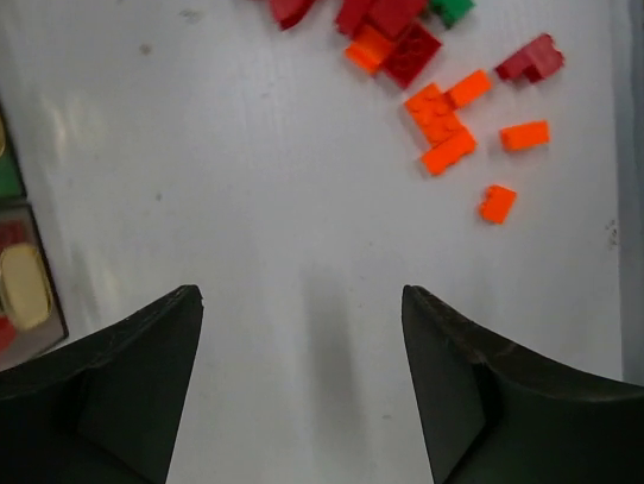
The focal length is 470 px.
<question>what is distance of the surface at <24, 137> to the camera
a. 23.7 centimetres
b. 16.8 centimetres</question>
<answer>a.</answer>
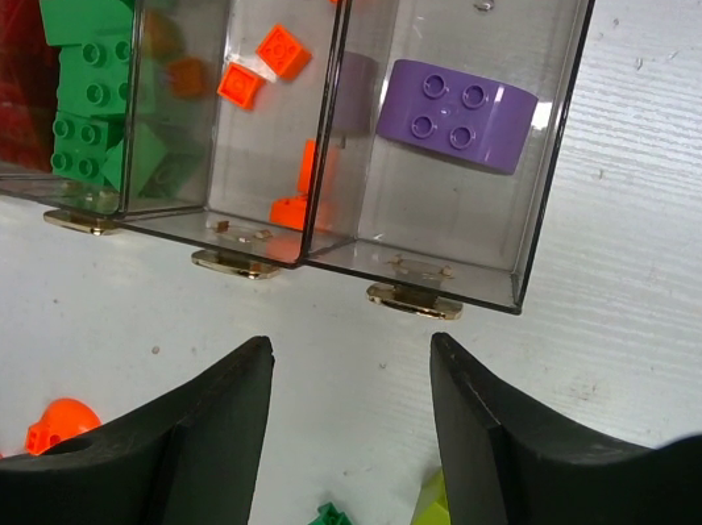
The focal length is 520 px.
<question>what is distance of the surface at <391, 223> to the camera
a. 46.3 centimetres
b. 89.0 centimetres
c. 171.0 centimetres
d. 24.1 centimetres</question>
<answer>d.</answer>
